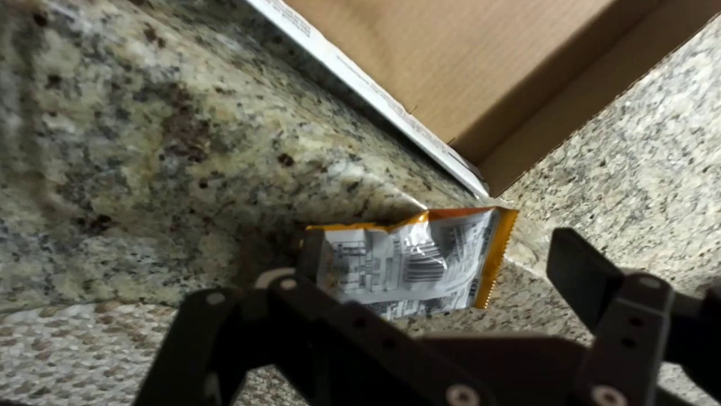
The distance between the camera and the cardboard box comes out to 30.9 cm.
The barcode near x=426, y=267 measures 1.9 cm across.
